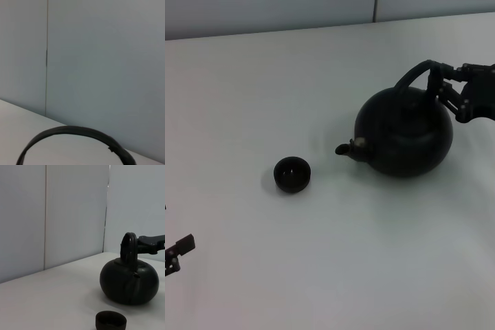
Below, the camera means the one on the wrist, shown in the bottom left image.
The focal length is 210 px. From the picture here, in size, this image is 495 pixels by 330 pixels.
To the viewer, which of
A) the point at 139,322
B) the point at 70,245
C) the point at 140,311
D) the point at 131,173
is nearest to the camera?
the point at 139,322

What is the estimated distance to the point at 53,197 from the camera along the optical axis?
26.01 inches

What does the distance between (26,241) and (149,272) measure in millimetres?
345

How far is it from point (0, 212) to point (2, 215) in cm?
1.1

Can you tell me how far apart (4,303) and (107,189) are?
685 millimetres

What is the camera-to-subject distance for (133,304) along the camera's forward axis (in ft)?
1.46

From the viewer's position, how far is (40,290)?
0.52m

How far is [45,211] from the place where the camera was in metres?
0.64

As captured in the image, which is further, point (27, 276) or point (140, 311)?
point (27, 276)

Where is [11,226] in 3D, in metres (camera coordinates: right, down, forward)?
(-0.184, -0.053, 0.552)

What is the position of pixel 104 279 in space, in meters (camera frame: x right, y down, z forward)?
(0.049, 0.072, 0.465)

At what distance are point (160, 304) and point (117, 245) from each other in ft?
1.70

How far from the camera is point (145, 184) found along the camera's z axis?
86.4cm

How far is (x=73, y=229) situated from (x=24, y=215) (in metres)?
0.23

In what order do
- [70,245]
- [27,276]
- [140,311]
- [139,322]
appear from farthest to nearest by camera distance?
[70,245] → [27,276] → [140,311] → [139,322]

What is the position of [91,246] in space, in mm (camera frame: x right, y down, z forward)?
(38, -5, 906)

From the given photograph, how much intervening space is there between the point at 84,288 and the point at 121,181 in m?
0.57

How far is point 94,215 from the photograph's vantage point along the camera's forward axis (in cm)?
88.2

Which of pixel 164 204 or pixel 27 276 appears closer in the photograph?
pixel 27 276

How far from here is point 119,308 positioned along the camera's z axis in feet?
1.46

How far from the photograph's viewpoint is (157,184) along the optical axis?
0.84 meters

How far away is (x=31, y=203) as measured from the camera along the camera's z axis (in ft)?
1.94
